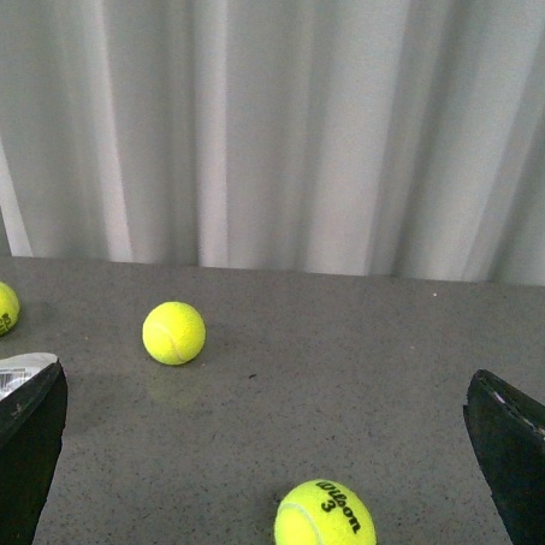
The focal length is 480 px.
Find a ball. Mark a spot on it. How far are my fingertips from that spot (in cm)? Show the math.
Where the fingertips would meet: at (257, 380), depth ~ 10.0 cm
Ball: at (321, 519), depth ~ 30.7 cm
Ahead = object depth - fingertip depth = 30.7 - 10.0 = 20.7 cm
Right of the fingertips ~ 5.8 cm
Down from the fingertips ~ 13.6 cm
Total distance = sqrt(ahead**2 + right**2 + down**2) = sqrt(20.7**2 + 5.8**2 + 13.6**2) = 25.4 cm
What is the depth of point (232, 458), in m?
0.42
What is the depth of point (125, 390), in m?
0.49
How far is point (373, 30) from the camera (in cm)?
53.3
